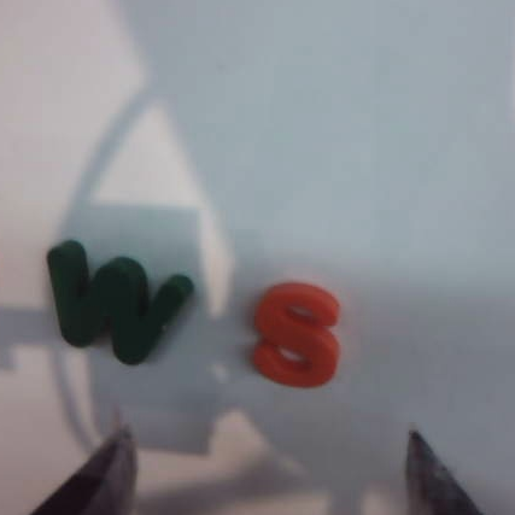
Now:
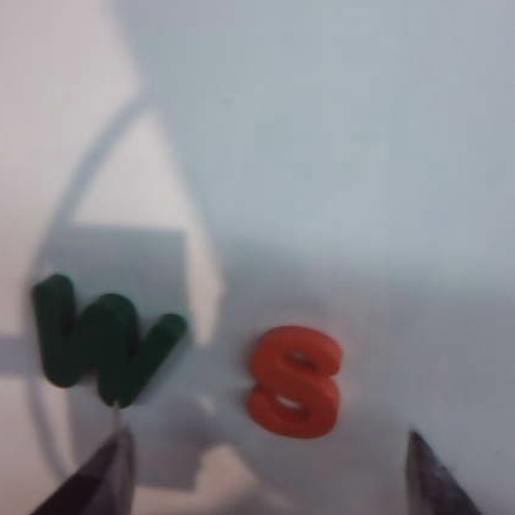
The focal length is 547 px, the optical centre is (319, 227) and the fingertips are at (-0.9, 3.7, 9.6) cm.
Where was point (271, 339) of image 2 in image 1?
[273, 294]
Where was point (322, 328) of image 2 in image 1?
[321, 285]
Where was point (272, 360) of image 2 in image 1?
[274, 313]
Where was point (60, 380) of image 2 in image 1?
[77, 340]
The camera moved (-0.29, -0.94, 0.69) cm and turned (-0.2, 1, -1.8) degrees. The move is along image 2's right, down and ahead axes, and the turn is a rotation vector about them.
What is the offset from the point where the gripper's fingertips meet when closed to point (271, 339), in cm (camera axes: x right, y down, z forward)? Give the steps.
Same point in image 1: (273, 294)
Lens distortion: small
With the camera's turn undone = (273, 294) rotated by (0.2, -1, 1.8) degrees = (261, 291)
Parallax in y = 291 - 339 = -48 px
Pixels from centre = 291 - 227 = 64 px
Depth = (focal length * move down - pixels from centre * move ahead) / parallax = (547 * (-0.94) - 64 * 0.69) / (-48) = (-514.18 - 44.16) / (-48) = -558.34 / (-48) = 11.6 cm
Right of the camera = (x - centre x) * depth / focal length = (271 - 319) * 11.6 / 547 = -1.0 cm
Down from the camera = (y - centre y) * depth / focal length = (339 - 227) * 11.6 / 547 = 2.4 cm
Offset = (right, down, depth) - fingertips = (-1.0, 2.4, 11.6) - (-0.9, 3.7, 9.6) = (-0.1, -1.3, 2.0) cm
Between the fingers? no
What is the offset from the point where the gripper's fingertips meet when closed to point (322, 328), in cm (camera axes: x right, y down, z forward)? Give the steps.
Same point in image 1: (321, 285)
Lens distortion: small
With the camera's turn undone = (321, 285) rotated by (0.2, -1, 1.8) degrees = (310, 283)
Parallax in y = 283 - 328 = -45 px
Pixels from centre = 283 - 227 = 56 px
Depth = (focal length * move down - pixels from centre * move ahead) / parallax = (547 * (-0.94) - 56 * 0.69) / (-45) = (-514.18 - 38.64) / (-45) = -552.82 / (-45) = 12.3 cm
Right of the camera = (x - centre x) * depth / focal length = (322 - 319) * 12.3 / 547 = 0.1 cm
Down from the camera = (y - centre y) * depth / focal length = (328 - 227) * 12.3 / 547 = 2.3 cm
Offset = (right, down, depth) - fingertips = (0.1, 2.3, 12.3) - (-0.9, 3.7, 9.6) = (1.0, -1.4, 2.7) cm
Between the fingers? no
